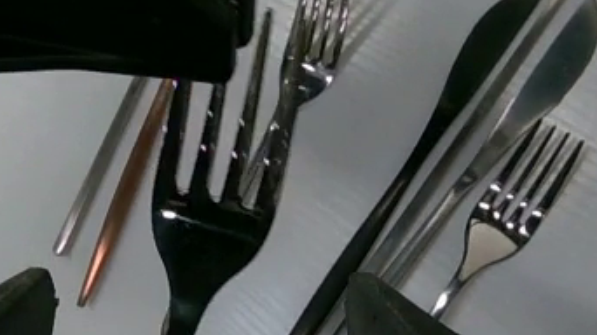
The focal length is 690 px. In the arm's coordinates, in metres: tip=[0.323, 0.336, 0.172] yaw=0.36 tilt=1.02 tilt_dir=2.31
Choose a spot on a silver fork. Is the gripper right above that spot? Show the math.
Silver fork: pixel (508, 215)
Where the gripper would land: (196, 285)
Offset right in the image ≈ 0.041 m
Offset up in the image ≈ 0.018 m
Image right, in the arm's axes = (cos(yaw), sin(yaw)) = (cos(0.36), sin(0.36)) = (0.936, 0.352)
Image up, in the arm's axes = (-sin(yaw), cos(yaw)) = (-0.352, 0.936)
Move = offset right × image right + offset up × image up = 0.041 × (0.936, 0.352) + 0.018 × (-0.352, 0.936) = (0.032, 0.031) m
New position = tip + move = (0.323, 0.336) + (0.032, 0.031) = (0.355, 0.367) m
Distance to move = √(0.032² + 0.031²) = 0.045 m
Lined up (within 0.02 m)? 0.045 ≥ 0.02, so no
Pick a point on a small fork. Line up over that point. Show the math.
Small fork: pixel (205, 238)
Where the gripper would land: (196, 285)
Offset right in the image ≈ 0.004 m
Offset up in the image ≈ 0.010 m
Image right, in the arm's axes = (cos(yaw), sin(yaw)) = (cos(0.36), sin(0.36)) = (0.936, 0.352)
Image up, in the arm's axes = (-sin(yaw), cos(yaw)) = (-0.352, 0.936)
Move = offset right × image right + offset up × image up = 0.004 × (0.936, 0.352) + 0.010 × (-0.352, 0.936) = (0.000, 0.011) m
New position = tip + move = (0.323, 0.336) + (0.000, 0.011) = (0.323, 0.347) m
Distance to move = √(0.000² + 0.011²) = 0.011 m
Lined up before the move (within 0.02 m)? 0.011 < 0.02, so yes
